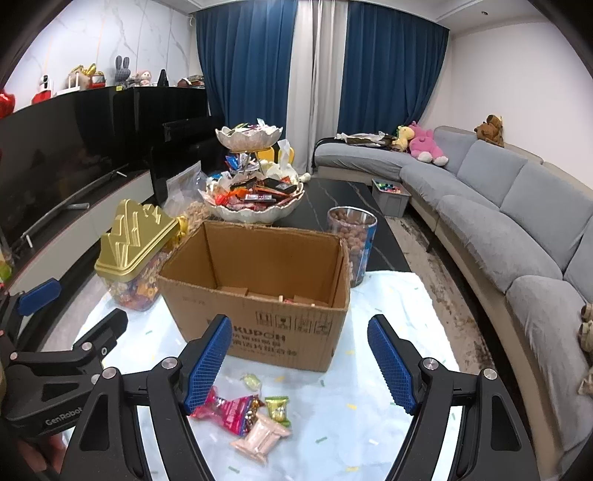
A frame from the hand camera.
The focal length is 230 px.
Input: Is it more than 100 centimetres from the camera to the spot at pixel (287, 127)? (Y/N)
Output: Y.
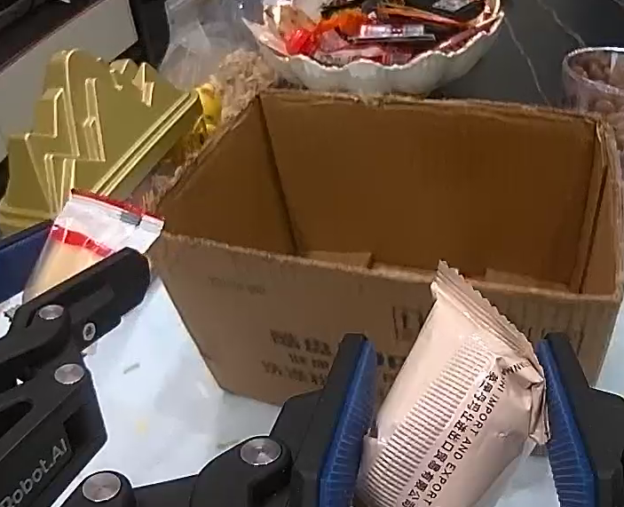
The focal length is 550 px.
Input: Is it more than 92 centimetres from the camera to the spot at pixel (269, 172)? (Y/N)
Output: N.
